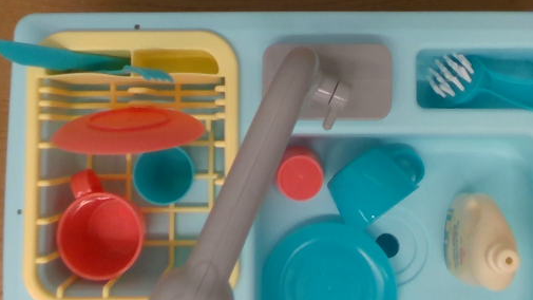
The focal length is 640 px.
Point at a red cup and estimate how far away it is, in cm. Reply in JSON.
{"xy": [100, 229], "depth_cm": 47.0}
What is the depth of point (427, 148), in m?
0.484
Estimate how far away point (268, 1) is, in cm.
53.1
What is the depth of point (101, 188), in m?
0.462
